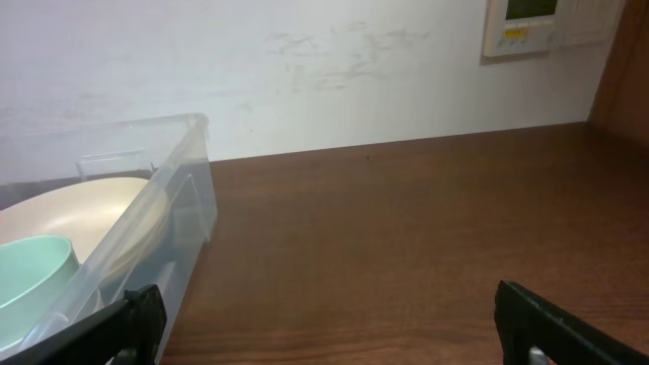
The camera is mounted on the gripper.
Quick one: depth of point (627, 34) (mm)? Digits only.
537
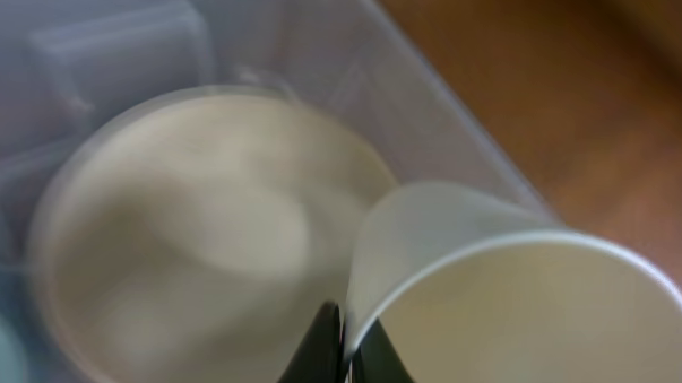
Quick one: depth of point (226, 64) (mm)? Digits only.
303
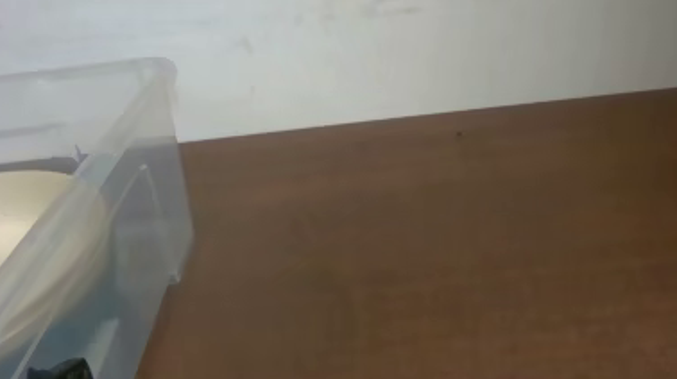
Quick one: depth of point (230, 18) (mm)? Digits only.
571
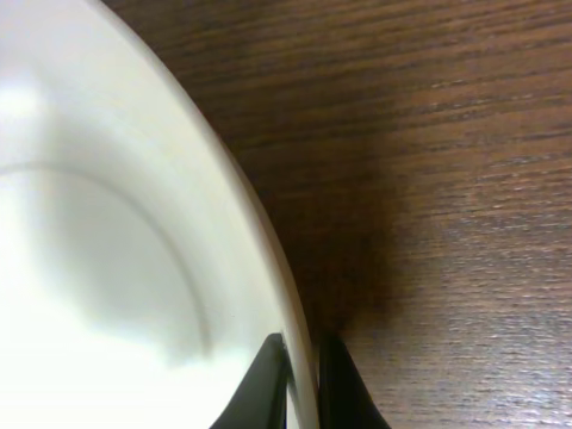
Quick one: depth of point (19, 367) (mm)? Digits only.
133
